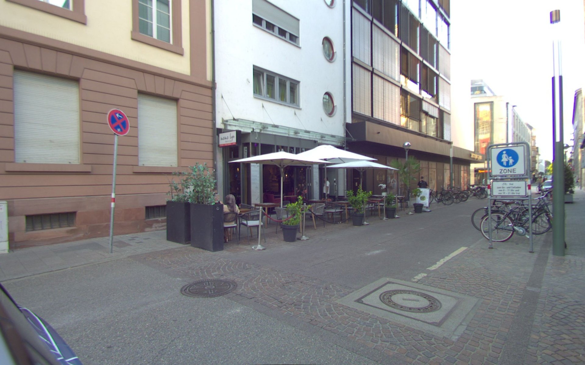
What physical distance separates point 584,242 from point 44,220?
12.7m

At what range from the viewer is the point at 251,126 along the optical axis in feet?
39.6

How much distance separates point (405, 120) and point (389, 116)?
3.12m

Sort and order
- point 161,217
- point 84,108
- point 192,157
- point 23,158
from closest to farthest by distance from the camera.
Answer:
point 23,158 < point 84,108 < point 161,217 < point 192,157

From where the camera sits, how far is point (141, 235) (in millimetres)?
8569

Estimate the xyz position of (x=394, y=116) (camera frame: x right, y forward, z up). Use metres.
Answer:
(7.57, 21.67, 4.53)

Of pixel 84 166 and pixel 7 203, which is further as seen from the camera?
pixel 84 166

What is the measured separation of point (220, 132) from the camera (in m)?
10.9

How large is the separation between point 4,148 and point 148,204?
134 inches

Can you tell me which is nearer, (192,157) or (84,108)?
(84,108)

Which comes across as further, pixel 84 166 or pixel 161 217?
pixel 161 217

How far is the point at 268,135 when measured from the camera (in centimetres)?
1282

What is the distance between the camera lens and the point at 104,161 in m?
8.22

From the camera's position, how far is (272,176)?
20.8 m

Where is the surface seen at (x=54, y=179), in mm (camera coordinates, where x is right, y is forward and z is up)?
(-5697, 7437, 42)

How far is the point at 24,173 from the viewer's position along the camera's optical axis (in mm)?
7013

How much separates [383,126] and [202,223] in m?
17.3

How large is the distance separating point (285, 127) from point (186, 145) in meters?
4.90

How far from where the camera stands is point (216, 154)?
1078cm

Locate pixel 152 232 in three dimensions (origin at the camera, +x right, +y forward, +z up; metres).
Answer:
(-4.03, 9.05, -1.47)

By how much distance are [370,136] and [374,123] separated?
3967 mm

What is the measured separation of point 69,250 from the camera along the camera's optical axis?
22.1ft

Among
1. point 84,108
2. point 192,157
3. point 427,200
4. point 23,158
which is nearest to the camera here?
point 23,158
